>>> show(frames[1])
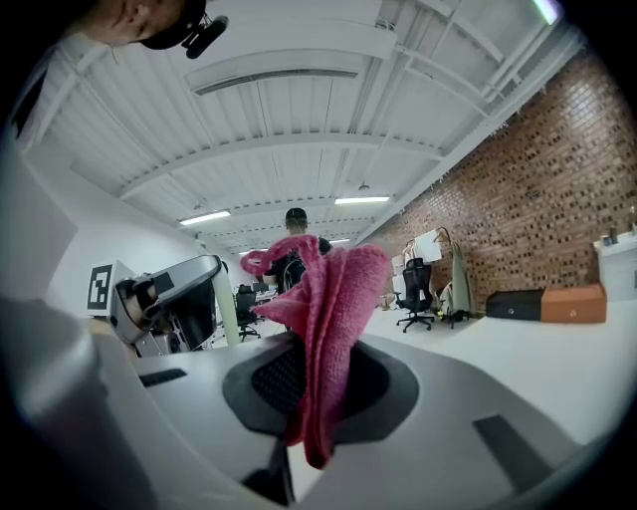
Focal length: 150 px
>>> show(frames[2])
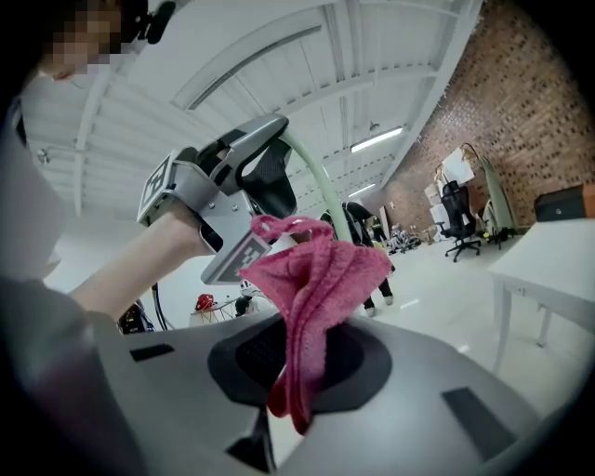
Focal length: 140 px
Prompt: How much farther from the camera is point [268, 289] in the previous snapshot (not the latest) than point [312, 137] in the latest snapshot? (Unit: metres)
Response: 3.14 metres

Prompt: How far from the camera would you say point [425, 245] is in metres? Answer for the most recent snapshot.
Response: 3.03 metres

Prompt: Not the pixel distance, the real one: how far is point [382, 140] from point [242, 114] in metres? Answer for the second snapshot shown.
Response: 3.33 metres

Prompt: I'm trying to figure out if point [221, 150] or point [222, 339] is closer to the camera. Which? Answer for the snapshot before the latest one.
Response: Point [221, 150]

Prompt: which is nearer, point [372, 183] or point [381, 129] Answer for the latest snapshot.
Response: Point [381, 129]

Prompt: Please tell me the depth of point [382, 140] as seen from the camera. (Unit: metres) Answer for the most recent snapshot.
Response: 2.86 metres

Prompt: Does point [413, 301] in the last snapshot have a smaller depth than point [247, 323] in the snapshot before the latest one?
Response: Yes

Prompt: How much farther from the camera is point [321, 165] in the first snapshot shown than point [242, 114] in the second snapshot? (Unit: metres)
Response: 0.98 metres

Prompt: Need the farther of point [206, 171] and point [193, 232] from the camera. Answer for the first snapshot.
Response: Point [193, 232]

